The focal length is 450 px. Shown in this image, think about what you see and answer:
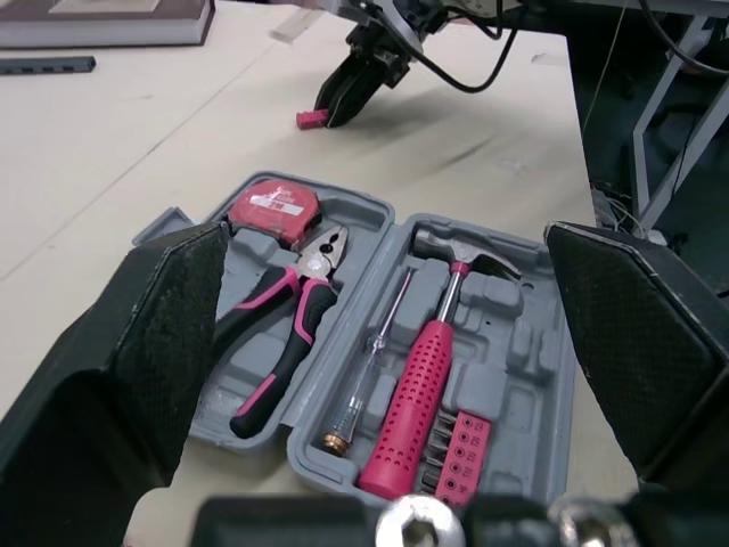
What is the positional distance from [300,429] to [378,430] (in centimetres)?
3.9

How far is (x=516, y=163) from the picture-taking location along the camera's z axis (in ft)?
1.38

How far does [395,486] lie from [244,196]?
0.723 feet

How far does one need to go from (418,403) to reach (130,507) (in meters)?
0.16

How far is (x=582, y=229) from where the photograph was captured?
0.09 m

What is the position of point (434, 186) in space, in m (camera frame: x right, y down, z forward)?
(0.060, -0.075, 0.389)

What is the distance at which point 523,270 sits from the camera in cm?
28.6

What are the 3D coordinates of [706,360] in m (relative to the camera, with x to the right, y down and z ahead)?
(0.044, 0.011, 0.056)

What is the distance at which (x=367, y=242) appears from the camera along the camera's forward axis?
0.978 feet

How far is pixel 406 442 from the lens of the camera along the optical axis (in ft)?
0.66

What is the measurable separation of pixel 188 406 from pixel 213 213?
258 mm

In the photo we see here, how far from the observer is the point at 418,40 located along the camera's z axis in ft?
1.25

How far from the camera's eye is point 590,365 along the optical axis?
82mm

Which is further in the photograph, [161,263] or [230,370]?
[230,370]

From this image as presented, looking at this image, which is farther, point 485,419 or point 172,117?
point 172,117

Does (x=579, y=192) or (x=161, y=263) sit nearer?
(x=161, y=263)

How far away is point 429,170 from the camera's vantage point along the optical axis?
0.41 metres

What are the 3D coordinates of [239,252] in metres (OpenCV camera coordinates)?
(-0.084, -0.014, 0.299)

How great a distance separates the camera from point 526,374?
0.784 feet

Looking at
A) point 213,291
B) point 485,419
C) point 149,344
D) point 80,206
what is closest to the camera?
point 149,344

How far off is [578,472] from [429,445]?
0.238 ft

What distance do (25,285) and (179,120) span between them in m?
0.24

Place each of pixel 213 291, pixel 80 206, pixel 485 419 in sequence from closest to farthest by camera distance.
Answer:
pixel 213 291, pixel 485 419, pixel 80 206
